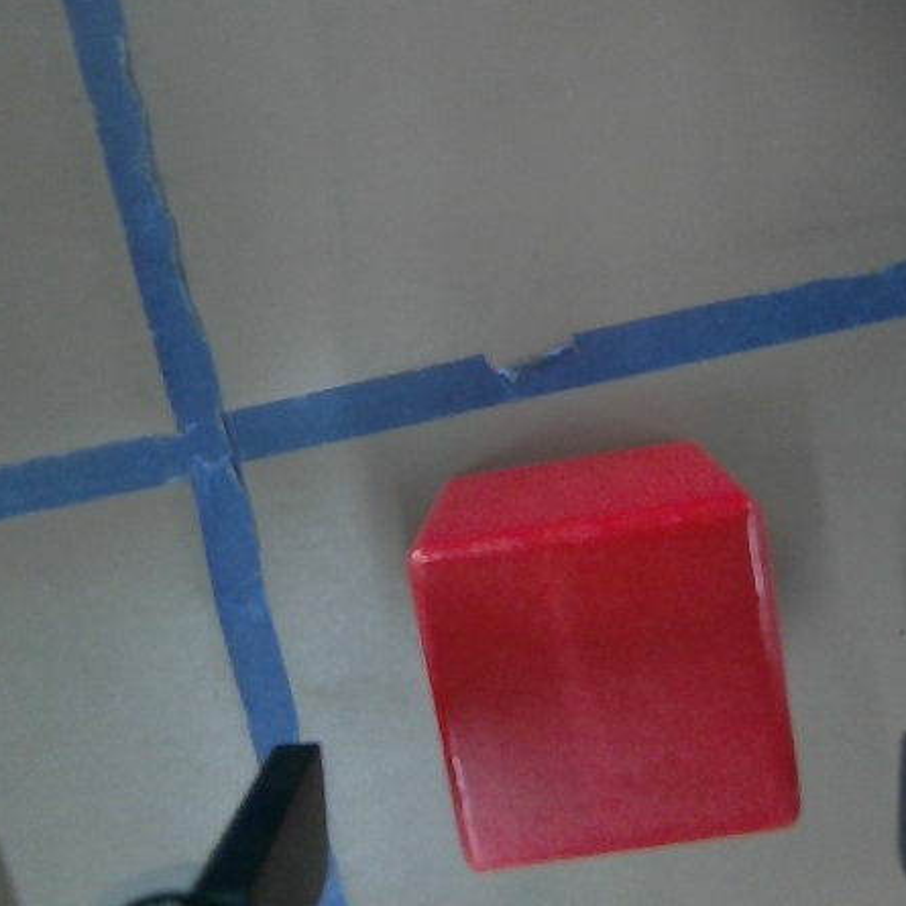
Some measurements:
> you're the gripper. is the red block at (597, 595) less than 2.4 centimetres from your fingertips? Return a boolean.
false
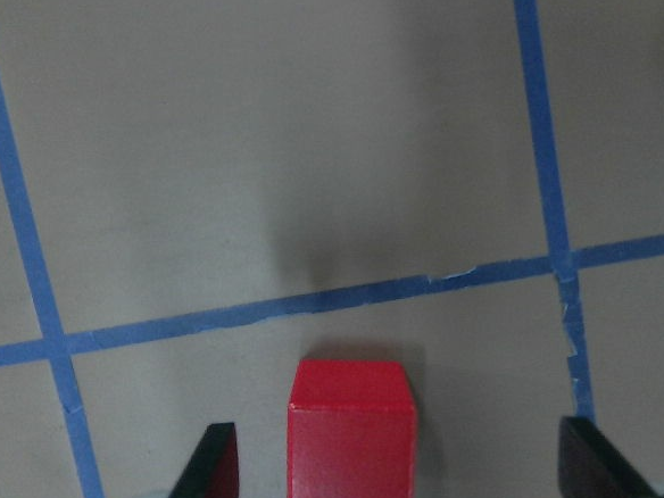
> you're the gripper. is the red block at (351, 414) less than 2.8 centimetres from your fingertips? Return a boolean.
false
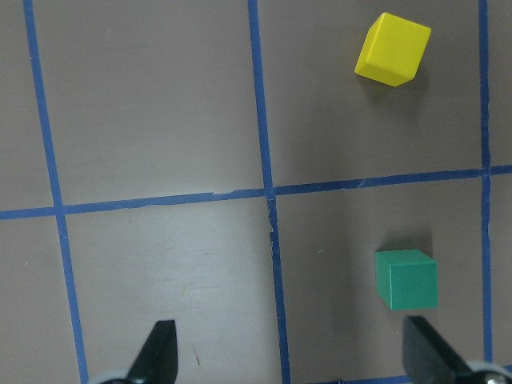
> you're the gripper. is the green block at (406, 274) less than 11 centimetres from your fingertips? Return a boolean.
false
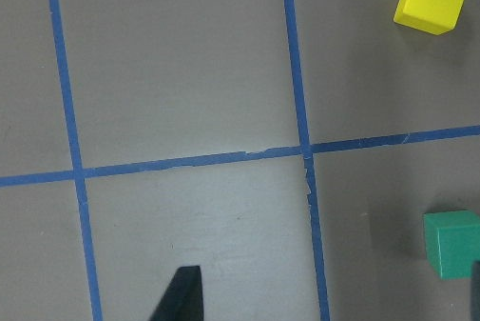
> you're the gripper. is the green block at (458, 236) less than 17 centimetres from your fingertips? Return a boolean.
false
